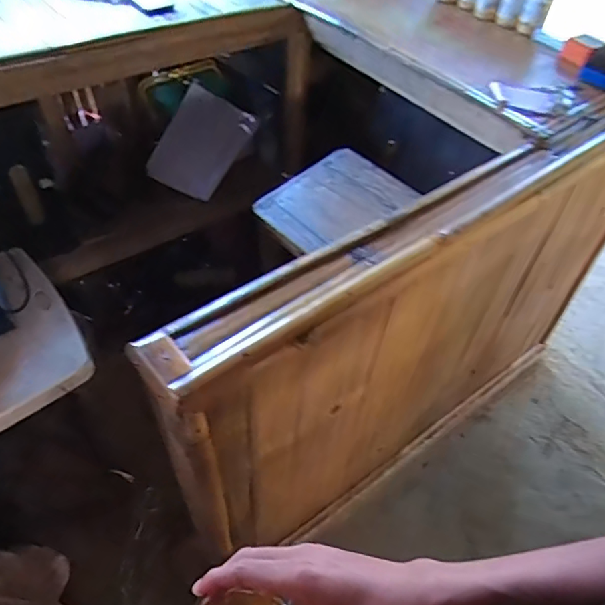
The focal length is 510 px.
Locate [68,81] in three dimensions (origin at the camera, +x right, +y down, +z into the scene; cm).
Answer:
(-64.9, -60.6, 151.2)

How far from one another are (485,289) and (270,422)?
0.541 meters

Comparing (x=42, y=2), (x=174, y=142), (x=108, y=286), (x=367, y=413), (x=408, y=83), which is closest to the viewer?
(x=367, y=413)

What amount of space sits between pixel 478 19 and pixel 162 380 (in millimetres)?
1352

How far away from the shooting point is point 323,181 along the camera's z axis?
50.61 inches

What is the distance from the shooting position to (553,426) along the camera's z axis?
1.654m

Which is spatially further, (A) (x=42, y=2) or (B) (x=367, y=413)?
(A) (x=42, y=2)

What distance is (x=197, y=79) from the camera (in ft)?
5.630

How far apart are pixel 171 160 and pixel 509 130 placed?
3.367ft

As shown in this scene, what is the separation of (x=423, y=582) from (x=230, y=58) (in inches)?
63.35

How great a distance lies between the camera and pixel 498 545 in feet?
4.488

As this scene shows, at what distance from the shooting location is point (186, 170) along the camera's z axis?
166.6 centimetres

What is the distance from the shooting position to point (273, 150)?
5.579 feet

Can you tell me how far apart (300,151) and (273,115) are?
133 mm

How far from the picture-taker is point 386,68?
1245 mm

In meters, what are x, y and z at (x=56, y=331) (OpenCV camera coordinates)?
(-0.531, 0.066, 1.106)

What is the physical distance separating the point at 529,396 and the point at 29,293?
1.555 metres

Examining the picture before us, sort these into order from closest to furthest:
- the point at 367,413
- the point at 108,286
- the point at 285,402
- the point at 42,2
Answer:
1. the point at 285,402
2. the point at 367,413
3. the point at 42,2
4. the point at 108,286

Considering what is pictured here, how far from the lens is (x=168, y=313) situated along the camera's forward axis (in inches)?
82.53

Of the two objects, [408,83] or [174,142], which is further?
[174,142]

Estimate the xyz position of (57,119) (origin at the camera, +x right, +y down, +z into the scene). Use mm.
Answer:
(-752, -555, 1660)

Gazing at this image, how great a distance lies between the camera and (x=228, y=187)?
171.8 cm

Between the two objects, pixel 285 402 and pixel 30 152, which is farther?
pixel 30 152
